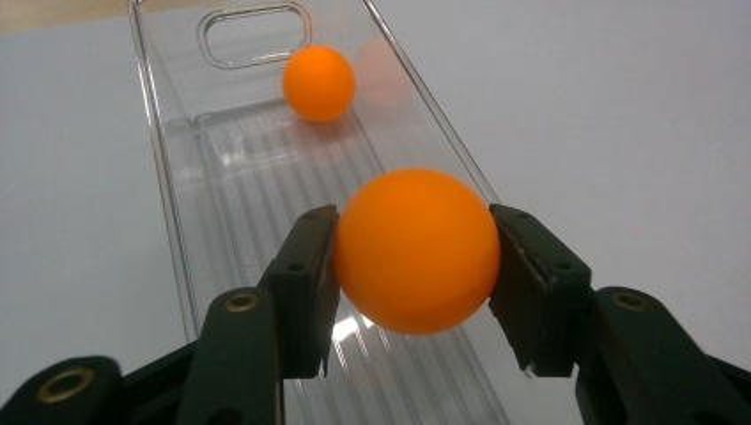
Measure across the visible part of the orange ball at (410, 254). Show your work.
Real size ≈ 3.5 cm
Edges: (344, 288), (490, 215)
Apparent size = sqrt((490 - 344)^2 + (288 - 215)^2) = 163 px
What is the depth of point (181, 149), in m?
0.211
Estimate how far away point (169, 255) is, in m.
0.184
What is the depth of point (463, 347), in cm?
17.5
